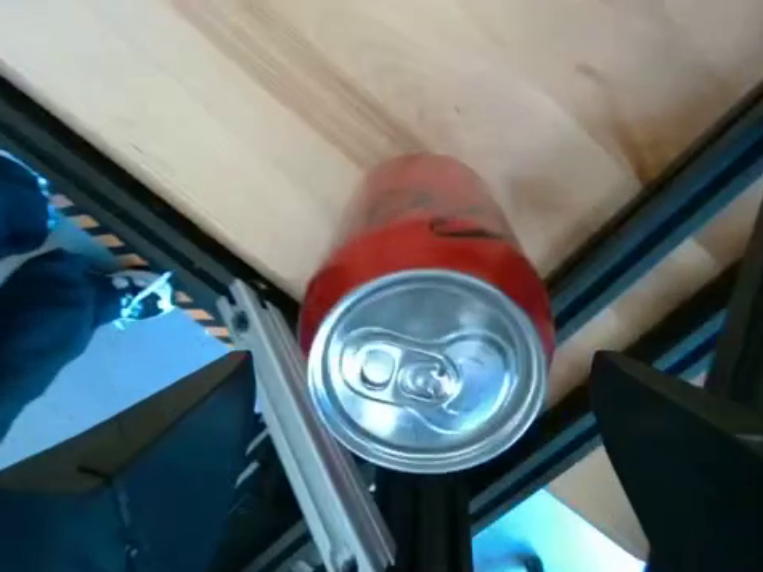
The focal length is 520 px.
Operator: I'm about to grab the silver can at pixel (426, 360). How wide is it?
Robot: approx. 5.5 cm
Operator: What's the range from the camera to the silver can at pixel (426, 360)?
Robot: approx. 12.1 cm
